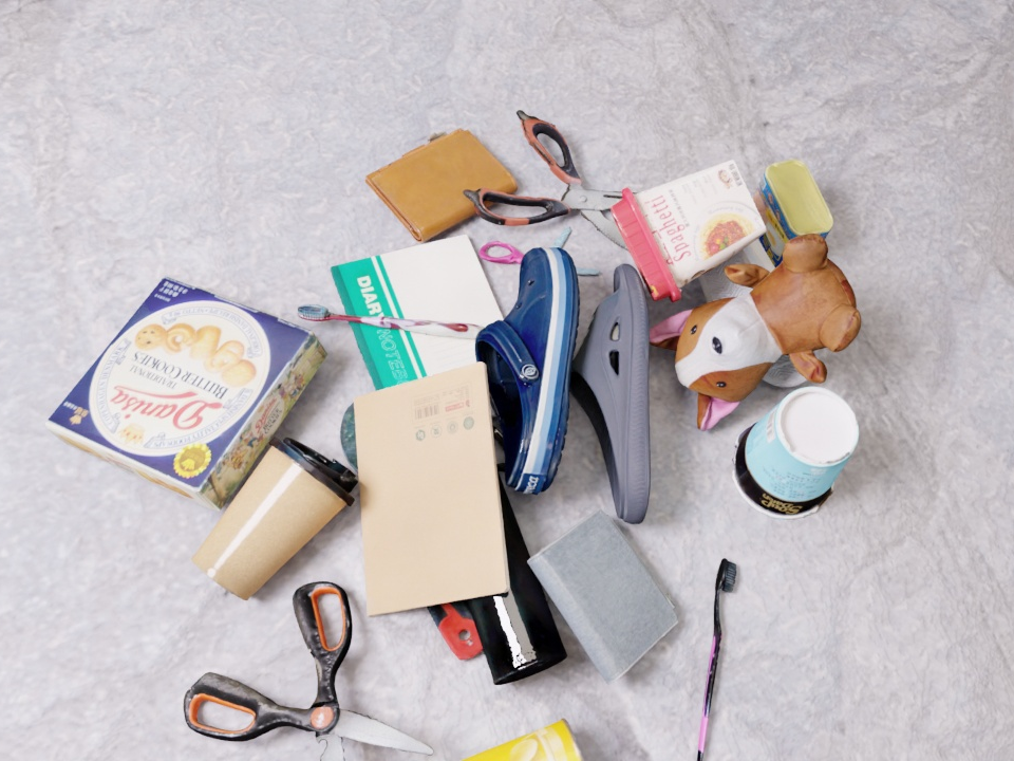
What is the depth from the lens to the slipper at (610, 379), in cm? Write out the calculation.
Edge pixels: (623, 264), (623, 521)
True span parallel to the image plane: about 25.0 cm
Span in pixels = 521 - 264 = 257 px
Focal length: about 970 px
Distance from the camera = focal length * true span / span in pixels = 970 * 25.0 / 257 = 94.4 cm
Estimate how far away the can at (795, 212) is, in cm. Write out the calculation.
Edge pixels: (782, 161), (823, 237)
True span parallel to the image plane: about 9.5 cm
Span in pixels = sqrt((823 - 782)^2 + (237 - 161)^2) = 86 px
Distance from the camera = focal length * true span / span in pixels = 970 * 9.5 / 86 = 107.2 cm
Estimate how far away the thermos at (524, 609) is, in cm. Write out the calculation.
Edge pixels: (498, 463), (562, 660)
True span parallel to the image plane: about 18.9 cm
Span in pixels = sqrt((562 - 498)^2 + (660 - 463)^2) = 207 px
Distance from the camera = focal length * true span / span in pixels = 970 * 18.9 / 207 = 88.6 cm
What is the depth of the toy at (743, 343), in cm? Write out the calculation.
Edge pixels: (675, 367), (855, 294)
True span parallel to the image plane: about 18.7 cm
Span in pixels = sqrt((855 - 675)^2 + (367 - 294)^2) = 194 px
Distance from the camera = focal length * true span / span in pixels = 970 * 18.7 / 194 = 93.5 cm
